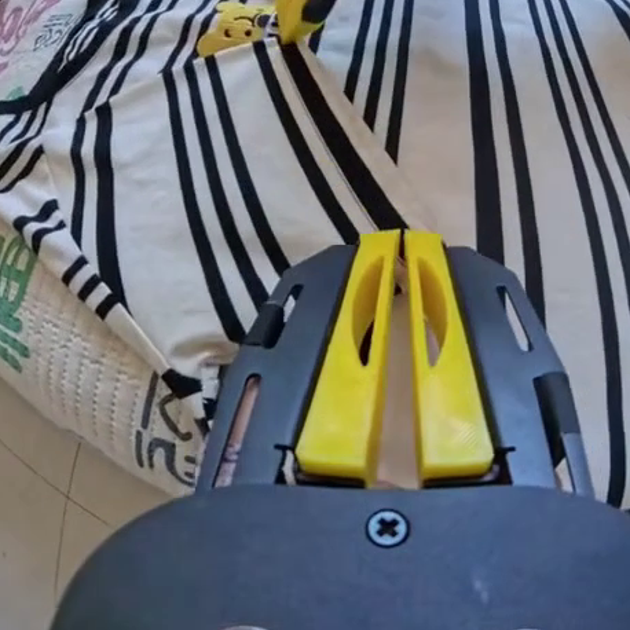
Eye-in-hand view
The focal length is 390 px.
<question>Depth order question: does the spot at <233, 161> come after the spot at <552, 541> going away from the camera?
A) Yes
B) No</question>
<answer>A)</answer>
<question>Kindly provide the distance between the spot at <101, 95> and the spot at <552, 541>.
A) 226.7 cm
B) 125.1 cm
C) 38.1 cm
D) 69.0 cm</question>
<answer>C)</answer>
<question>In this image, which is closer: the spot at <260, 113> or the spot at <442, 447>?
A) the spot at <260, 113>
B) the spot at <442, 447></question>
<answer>B)</answer>
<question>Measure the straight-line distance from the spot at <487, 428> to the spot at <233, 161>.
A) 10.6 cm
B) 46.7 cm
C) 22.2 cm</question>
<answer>C)</answer>
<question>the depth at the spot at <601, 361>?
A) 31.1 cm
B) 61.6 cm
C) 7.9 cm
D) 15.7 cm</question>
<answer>D)</answer>
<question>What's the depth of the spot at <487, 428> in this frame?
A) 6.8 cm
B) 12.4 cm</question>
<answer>A)</answer>
